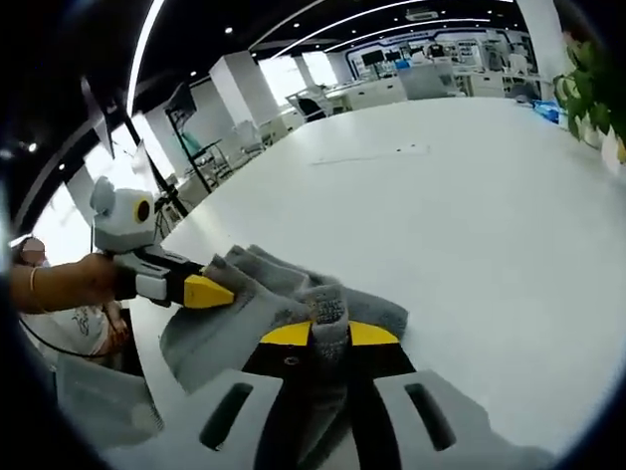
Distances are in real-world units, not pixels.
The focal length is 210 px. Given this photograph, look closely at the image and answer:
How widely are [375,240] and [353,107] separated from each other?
2.854 meters

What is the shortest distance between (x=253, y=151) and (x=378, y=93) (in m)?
2.061

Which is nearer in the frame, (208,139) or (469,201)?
(469,201)

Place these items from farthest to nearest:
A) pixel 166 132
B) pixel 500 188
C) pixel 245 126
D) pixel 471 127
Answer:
pixel 166 132, pixel 245 126, pixel 471 127, pixel 500 188

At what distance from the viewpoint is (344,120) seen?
0.767 metres

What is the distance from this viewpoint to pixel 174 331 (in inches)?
6.66

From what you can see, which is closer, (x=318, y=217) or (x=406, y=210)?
(x=406, y=210)

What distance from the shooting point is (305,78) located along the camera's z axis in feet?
16.380

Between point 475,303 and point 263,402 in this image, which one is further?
point 475,303

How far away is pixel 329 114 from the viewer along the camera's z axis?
2.323 m

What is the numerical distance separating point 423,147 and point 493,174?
0.165 m

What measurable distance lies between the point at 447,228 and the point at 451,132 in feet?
1.048

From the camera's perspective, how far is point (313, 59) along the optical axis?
16.268ft

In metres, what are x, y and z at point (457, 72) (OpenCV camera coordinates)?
(1.601, -1.837, 1.390)

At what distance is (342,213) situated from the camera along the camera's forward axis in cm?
29.4

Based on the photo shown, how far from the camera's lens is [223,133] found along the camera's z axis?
164.46 inches

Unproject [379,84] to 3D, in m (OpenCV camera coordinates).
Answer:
(0.798, -1.860, 2.007)

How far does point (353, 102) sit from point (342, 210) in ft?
9.110

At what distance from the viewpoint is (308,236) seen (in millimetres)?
288

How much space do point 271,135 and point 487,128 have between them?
12.831 feet

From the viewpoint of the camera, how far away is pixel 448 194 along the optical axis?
0.753 ft

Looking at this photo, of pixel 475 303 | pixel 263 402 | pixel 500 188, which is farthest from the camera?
pixel 500 188

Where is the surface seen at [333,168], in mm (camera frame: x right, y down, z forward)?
(43, -140, 426)
